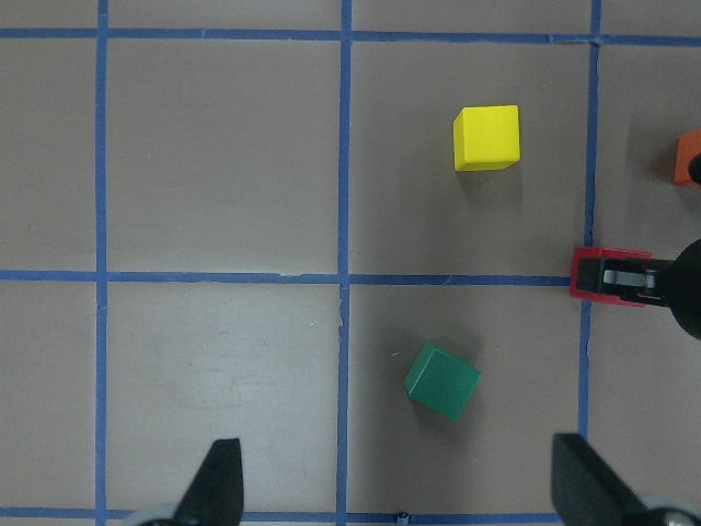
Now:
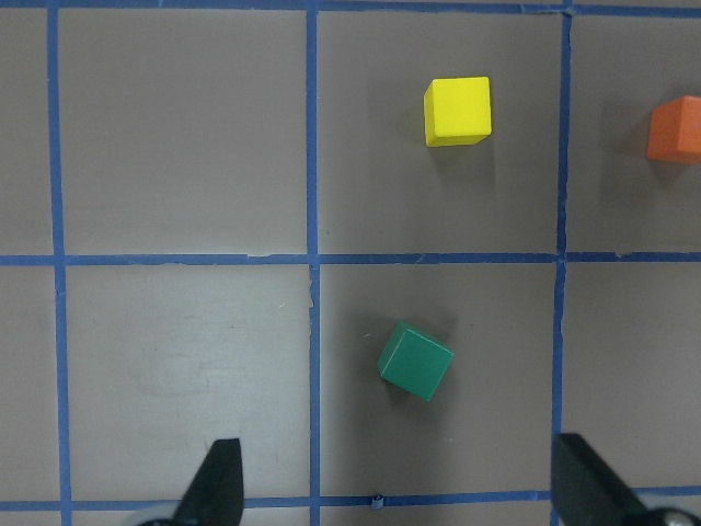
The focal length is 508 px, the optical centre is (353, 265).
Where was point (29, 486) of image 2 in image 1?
[66, 493]
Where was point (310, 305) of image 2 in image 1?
[340, 323]
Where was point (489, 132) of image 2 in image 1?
[517, 158]
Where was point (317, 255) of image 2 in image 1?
[347, 275]
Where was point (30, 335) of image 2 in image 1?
[71, 348]
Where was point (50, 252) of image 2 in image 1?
[93, 269]
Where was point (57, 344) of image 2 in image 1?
[97, 357]
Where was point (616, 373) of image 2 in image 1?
[642, 397]
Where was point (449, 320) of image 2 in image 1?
[476, 341]
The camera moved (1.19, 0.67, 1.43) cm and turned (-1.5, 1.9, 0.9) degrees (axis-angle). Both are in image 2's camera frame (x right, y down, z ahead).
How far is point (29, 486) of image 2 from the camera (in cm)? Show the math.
Match in image 1: (66, 493)
Lens distortion: small
Corrected for the turn = (66, 493) rotated by (1.5, -1.9, -0.9) degrees = (50, 486)
Shift in x = 50 - 29 = 21 px
Pixels from centre = 50 - 353 = -303 px
Depth = (focal length * move right - pixels from centre * move ahead) / shift = (508 * 1.19 - (-303) * 1.43) / 21 = (604.52 - (-433.29)) / 21 = 1037.81 / 21 = 49.4 cm
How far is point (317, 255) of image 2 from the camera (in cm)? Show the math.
Match in image 1: (347, 275)
Lens distortion: small
Corrected for the turn = (347, 275) rotated by (1.5, -1.9, -0.9) degrees = (330, 262)
Shift in x = 330 - 317 = 13 px
Pixels from centre = 330 - 353 = -23 px
Depth = (focal length * move right - pixels from centre * move ahead) / shift = (508 * 1.19 - (-23) * 1.43) / 13 = (604.52 - (-32.89)) / 13 = 637.41 / 13 = 49.0 cm
